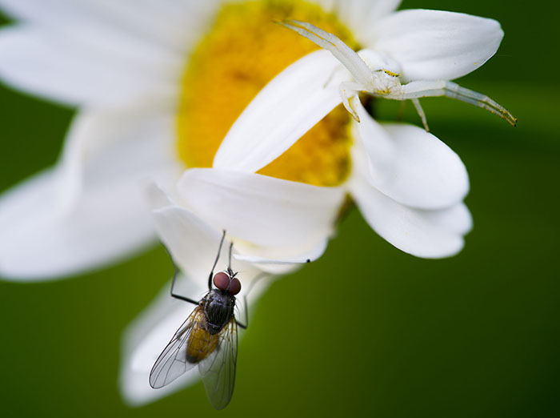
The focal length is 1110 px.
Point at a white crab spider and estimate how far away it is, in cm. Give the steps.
Pixel: (389, 78)
Edges: (280, 23), (515, 124)
Apparent span = sqrt((515 - 280)**2 + (124 - 23)**2) = 256 px
Real span ~ 1.9 cm
Depth = focal length * real span / apparent span = 1110 * 1.9 / 256 = 8.2 cm
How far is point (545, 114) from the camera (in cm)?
9.6
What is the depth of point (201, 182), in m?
0.087
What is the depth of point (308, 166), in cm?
9.5
